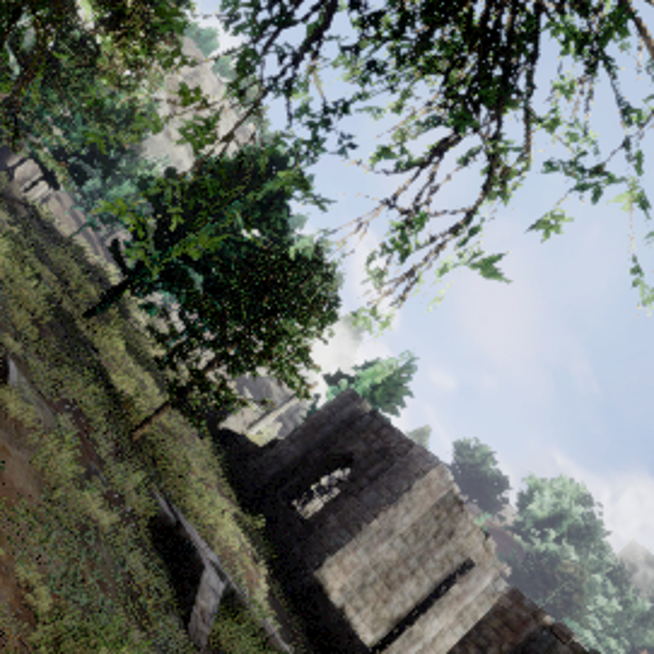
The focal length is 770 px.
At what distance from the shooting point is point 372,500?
28.5m

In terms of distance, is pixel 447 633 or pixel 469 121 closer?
pixel 469 121

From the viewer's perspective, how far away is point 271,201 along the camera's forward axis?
101 feet

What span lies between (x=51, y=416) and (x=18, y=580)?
569 cm

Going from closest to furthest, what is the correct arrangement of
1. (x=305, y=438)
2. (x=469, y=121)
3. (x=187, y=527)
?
(x=469, y=121) → (x=187, y=527) → (x=305, y=438)

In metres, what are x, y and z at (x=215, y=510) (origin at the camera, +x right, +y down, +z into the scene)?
(-3.47, 5.40, 23.55)

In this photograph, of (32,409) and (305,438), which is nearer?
(32,409)

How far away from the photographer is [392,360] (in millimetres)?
47966

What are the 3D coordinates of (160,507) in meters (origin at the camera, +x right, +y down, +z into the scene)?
(-3.73, 3.92, 17.02)

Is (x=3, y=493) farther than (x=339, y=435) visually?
No

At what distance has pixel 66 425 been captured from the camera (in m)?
15.6

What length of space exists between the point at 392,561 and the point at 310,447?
16.5 ft

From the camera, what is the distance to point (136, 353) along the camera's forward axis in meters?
33.2

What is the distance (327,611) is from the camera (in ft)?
86.9

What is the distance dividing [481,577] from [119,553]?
66.8 feet

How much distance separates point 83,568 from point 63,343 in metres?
10.9

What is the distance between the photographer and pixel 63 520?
500 inches

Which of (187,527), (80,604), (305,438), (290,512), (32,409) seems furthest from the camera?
(305,438)

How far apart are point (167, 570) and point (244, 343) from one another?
7.82m

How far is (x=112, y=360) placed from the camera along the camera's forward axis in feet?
86.2

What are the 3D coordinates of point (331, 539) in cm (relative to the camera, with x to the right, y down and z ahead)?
(-12, 717, 2806)

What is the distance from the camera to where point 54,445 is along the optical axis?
14.6m

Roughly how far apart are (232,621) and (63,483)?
7155mm
